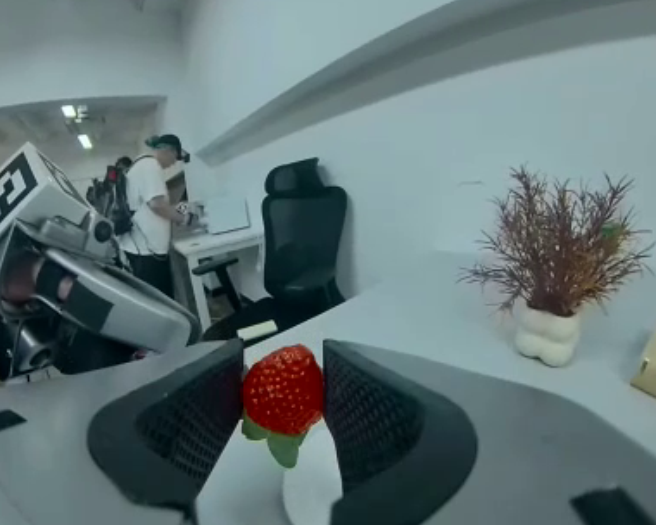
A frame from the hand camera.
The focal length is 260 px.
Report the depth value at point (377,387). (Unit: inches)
3
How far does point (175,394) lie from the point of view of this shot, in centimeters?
6
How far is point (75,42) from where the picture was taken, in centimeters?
116
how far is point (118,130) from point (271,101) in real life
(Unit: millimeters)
4414
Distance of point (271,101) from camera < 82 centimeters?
no
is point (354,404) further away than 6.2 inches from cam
no
